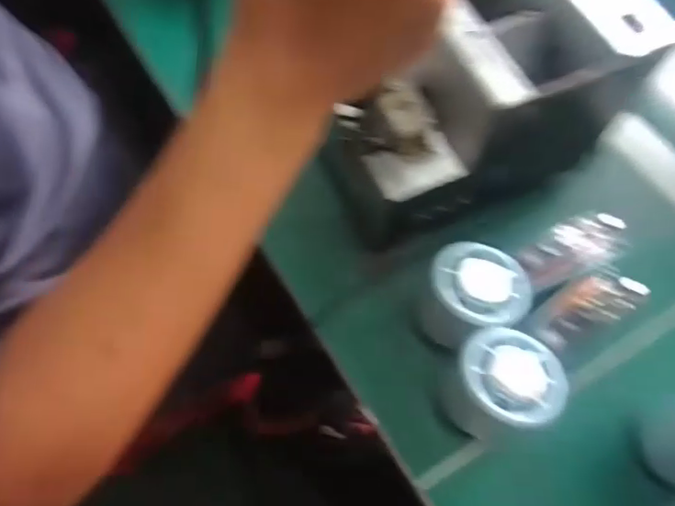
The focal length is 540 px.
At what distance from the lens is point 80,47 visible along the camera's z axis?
1.101 metres

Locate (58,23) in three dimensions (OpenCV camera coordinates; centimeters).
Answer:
(-57.3, -47.2, 105.6)

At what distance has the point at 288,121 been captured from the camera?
0.249m

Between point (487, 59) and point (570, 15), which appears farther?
point (570, 15)

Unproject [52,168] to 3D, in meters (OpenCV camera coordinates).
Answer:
(-0.224, -0.067, 0.405)

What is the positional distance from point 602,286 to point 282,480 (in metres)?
0.360

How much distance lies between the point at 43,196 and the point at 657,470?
466 mm

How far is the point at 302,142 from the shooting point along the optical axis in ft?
0.873

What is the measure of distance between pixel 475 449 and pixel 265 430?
27.0 cm

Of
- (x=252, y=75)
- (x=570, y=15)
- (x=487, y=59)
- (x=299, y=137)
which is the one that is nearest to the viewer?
(x=252, y=75)

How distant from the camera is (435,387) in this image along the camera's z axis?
38.7cm

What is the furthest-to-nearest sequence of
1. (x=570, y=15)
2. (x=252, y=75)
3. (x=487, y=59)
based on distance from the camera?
(x=570, y=15)
(x=487, y=59)
(x=252, y=75)

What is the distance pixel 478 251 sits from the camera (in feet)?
1.206

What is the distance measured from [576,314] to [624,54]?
16.3 cm

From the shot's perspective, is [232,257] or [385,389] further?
[385,389]

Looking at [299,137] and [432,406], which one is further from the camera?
[432,406]

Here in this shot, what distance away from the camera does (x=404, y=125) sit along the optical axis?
36.1 centimetres

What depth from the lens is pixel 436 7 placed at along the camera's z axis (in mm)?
237

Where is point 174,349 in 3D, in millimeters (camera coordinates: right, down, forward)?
(-86, 51, 278)

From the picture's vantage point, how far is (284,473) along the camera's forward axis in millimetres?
561

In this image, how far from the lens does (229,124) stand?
0.239 meters

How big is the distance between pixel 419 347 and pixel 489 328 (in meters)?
0.065

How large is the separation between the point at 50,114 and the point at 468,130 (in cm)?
32.6
